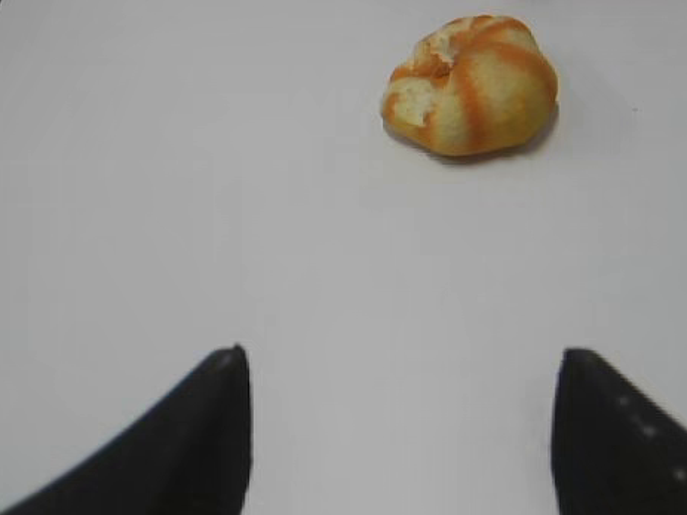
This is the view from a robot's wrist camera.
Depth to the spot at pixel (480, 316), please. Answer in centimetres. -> The range from the camera to the spot at pixel (480, 316) is 37.7 centimetres.
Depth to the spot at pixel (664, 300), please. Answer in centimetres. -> The range from the camera to the spot at pixel (664, 300) is 35.8 centimetres.
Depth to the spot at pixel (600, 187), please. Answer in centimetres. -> The range from the camera to the spot at pixel (600, 187) is 40.1 centimetres.
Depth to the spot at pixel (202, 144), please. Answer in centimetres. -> The range from the camera to the spot at pixel (202, 144) is 45.4 centimetres.
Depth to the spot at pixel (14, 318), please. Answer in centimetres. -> The range from the camera to the spot at pixel (14, 318) is 39.9 centimetres.
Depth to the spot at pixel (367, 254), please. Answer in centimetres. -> The range from the camera to the spot at pixel (367, 254) is 39.8 centimetres.
